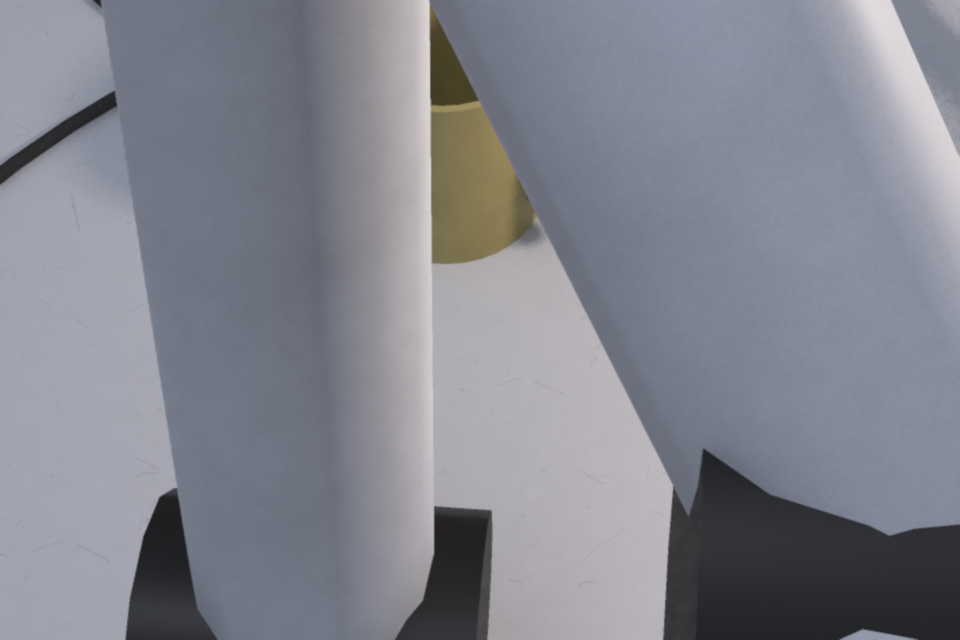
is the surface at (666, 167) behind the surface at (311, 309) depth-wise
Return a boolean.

false

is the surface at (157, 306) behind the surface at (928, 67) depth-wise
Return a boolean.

false

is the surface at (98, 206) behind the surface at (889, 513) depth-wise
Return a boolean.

true

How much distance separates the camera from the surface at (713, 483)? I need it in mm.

approx. 290 mm

